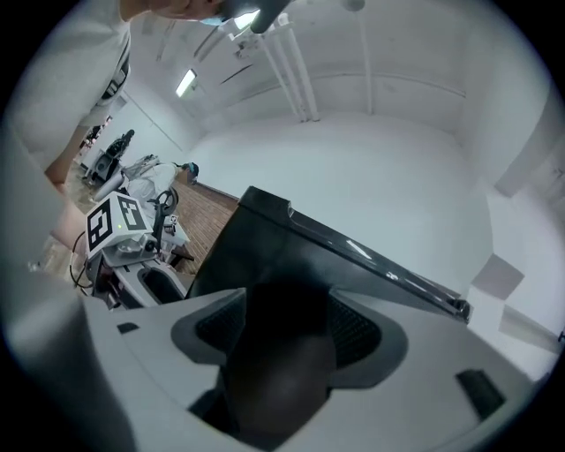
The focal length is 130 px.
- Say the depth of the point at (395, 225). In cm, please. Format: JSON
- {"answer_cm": 69}
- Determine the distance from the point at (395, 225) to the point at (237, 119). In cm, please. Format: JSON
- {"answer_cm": 343}
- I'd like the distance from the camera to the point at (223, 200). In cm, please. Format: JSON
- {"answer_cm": 162}
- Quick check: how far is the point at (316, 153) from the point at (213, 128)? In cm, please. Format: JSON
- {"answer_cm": 370}
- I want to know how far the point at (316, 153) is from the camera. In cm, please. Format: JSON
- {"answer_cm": 119}
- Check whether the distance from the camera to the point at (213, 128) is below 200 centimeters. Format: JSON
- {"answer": false}
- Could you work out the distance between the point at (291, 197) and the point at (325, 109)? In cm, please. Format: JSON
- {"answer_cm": 159}
